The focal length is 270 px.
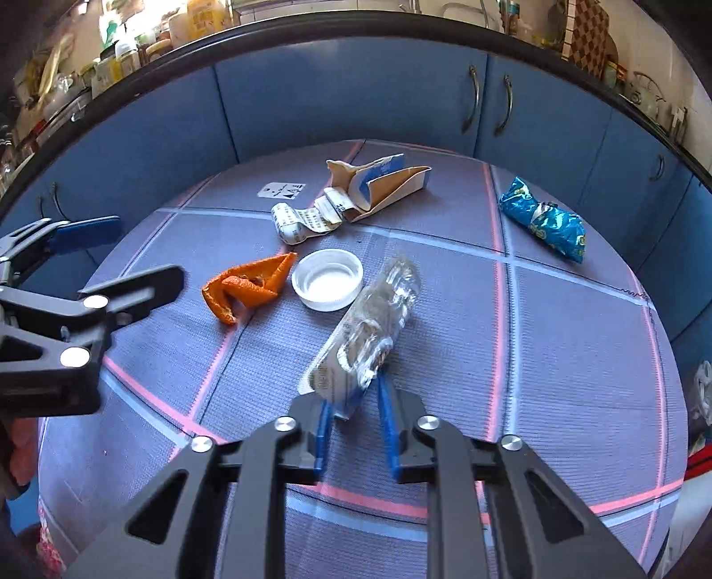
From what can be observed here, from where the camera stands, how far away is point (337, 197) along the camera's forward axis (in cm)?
19.0

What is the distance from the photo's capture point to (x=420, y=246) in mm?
183

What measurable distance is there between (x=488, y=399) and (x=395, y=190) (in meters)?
0.16

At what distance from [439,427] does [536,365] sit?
91mm

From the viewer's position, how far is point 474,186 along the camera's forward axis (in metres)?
0.23

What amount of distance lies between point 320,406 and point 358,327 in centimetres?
3.4

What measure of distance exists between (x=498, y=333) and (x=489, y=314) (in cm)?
1.3

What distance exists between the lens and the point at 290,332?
148mm

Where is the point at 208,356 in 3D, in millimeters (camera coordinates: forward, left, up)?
(141, 85, -31)

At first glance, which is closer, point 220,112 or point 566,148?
point 220,112

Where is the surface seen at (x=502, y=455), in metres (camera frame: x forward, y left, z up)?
(0.061, -0.041, -0.043)

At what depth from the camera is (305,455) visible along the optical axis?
6.8 centimetres

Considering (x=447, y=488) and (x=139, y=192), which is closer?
(x=447, y=488)

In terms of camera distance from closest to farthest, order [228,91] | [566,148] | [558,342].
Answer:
[558,342]
[228,91]
[566,148]

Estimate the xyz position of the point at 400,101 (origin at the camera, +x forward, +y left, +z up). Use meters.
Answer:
(0.295, -0.060, 0.273)

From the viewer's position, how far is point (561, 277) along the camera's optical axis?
16.2 centimetres

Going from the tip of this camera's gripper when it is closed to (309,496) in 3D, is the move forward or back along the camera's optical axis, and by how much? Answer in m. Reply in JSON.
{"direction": "back", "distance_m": 0.031}

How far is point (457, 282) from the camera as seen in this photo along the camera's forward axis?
0.535ft

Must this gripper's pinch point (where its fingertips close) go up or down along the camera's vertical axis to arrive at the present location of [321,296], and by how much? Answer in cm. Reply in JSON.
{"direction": "up", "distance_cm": 4.0}

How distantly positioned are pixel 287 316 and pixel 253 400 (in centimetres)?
5.2

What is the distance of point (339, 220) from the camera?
0.19 metres

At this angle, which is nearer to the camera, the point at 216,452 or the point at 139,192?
the point at 216,452

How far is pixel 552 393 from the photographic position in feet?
0.38

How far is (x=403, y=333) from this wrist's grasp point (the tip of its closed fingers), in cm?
3.5

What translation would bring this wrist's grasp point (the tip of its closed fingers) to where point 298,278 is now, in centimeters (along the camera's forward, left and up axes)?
(3.1, 3.5, 5.1)

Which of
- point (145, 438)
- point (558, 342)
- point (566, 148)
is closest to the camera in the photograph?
point (145, 438)

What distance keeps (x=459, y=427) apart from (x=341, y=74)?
14.91 inches
